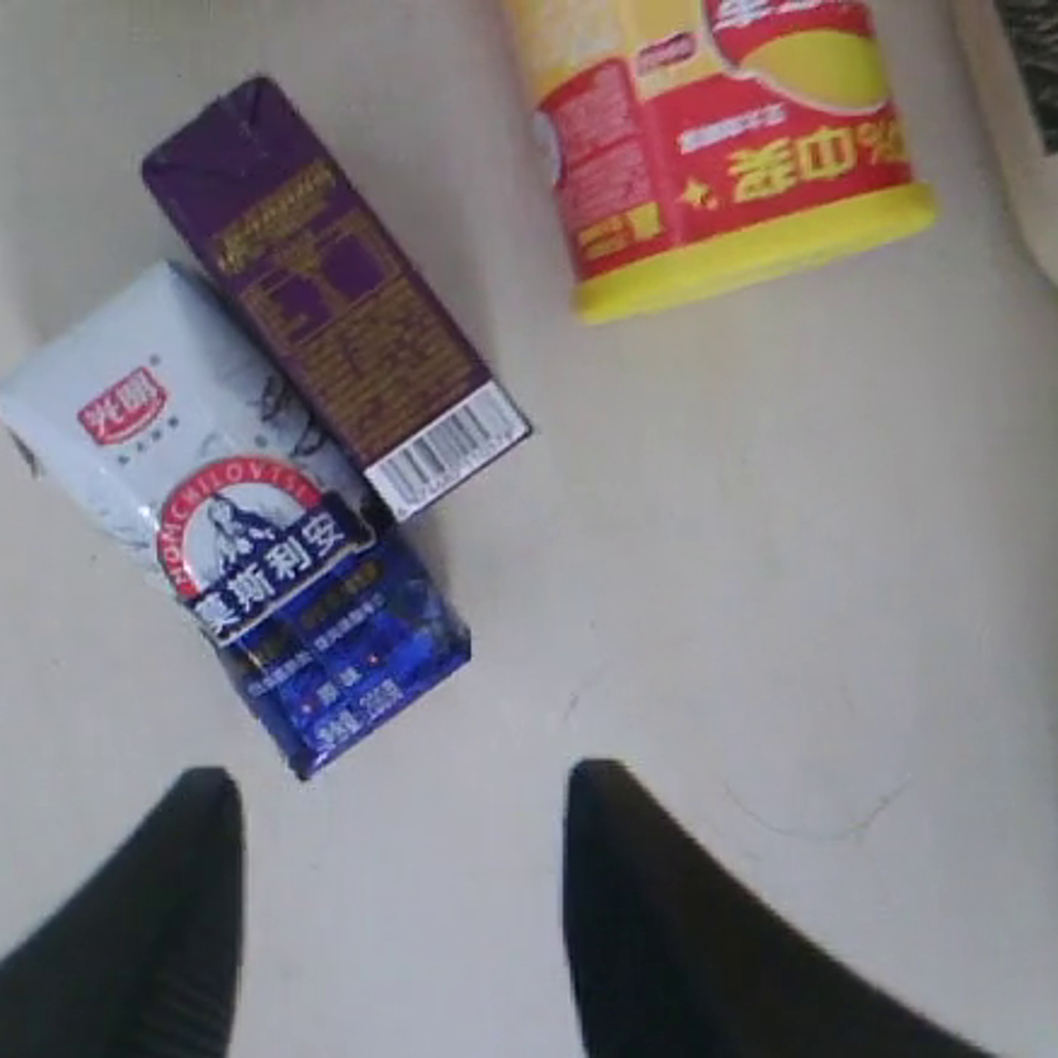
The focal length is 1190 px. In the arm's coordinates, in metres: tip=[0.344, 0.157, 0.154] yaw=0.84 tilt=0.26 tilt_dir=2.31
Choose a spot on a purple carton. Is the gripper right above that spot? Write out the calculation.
Purple carton: pixel (329, 291)
Going straight down, the gripper lands at: (381, 634)
Offset right in the image ≈ -0.011 m
Offset up in the image ≈ 0.066 m
Image right, in the arm's axes = (cos(yaw), sin(yaw)) = (cos(0.84), sin(0.84)) = (0.667, 0.745)
Image up, in the arm's axes = (-sin(yaw), cos(yaw)) = (-0.745, 0.667)
Move = offset right × image right + offset up × image up = -0.011 × (0.667, 0.745) + 0.066 × (-0.745, 0.667) = (-0.057, 0.036) m
New position = tip + move = (0.344, 0.157) + (-0.057, 0.036) = (0.287, 0.193) m
Distance to move = √((-0.057)² + 0.036²) = 0.067 m
Lined up (within 0.02 m)? 0.067 ≥ 0.02, so no
